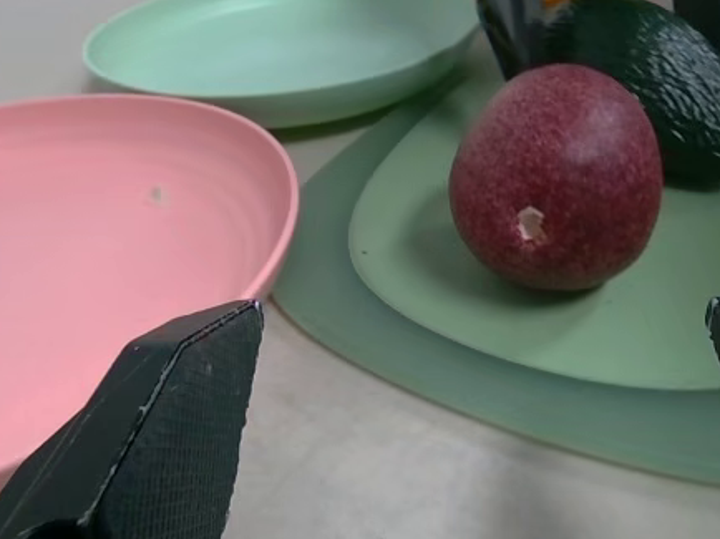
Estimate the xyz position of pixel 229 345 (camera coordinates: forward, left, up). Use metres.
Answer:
(0.091, 0.017, -0.010)

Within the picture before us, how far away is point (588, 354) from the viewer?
159mm

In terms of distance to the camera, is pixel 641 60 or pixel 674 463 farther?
pixel 641 60

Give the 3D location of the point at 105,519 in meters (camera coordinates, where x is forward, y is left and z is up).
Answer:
(0.061, 0.023, -0.022)

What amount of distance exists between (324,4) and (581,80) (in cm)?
27.4

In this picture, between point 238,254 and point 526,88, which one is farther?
point 238,254

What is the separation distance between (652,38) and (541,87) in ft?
0.248

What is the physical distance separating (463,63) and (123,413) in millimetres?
280

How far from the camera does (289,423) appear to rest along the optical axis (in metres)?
0.160

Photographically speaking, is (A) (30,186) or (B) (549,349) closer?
(B) (549,349)

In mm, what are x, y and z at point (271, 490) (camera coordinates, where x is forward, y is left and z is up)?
(146, 19, -49)

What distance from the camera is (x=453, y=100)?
281 mm

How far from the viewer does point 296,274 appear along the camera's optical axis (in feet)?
0.658

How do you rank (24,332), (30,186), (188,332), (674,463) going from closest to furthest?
1. (188,332)
2. (674,463)
3. (24,332)
4. (30,186)

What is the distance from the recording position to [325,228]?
216 millimetres

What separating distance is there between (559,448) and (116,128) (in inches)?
8.31

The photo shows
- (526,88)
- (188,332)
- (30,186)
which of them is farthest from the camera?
(30,186)

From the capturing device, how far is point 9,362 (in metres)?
0.183

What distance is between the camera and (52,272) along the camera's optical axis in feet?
0.700

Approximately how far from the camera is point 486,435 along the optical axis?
150 millimetres

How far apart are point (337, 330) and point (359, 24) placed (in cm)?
24.4

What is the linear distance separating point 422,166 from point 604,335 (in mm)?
102

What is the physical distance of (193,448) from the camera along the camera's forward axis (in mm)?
78
